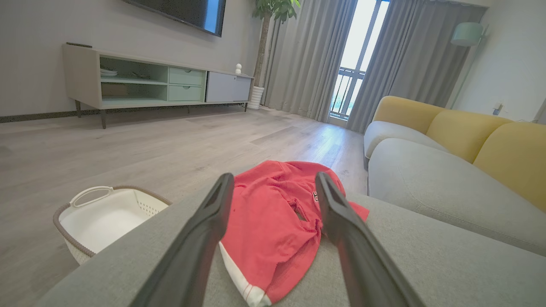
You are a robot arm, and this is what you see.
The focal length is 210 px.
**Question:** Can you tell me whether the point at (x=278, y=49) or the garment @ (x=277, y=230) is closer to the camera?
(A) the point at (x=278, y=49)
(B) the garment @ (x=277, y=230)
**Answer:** (B)

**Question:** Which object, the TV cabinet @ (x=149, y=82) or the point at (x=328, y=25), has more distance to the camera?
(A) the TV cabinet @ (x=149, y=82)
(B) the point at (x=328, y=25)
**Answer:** (B)

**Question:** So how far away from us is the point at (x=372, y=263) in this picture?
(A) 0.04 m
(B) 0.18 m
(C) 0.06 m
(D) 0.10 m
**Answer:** (C)

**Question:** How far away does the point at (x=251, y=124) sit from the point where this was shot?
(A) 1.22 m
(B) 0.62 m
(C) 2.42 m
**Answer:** (C)

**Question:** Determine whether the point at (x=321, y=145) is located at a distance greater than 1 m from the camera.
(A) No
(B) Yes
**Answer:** (B)

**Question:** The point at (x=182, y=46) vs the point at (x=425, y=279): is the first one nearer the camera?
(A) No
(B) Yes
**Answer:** (A)

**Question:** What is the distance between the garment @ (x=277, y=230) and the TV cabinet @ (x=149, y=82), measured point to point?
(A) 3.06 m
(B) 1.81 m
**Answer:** (B)

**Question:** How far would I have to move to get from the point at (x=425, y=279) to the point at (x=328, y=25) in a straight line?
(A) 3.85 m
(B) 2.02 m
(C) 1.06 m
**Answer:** (A)

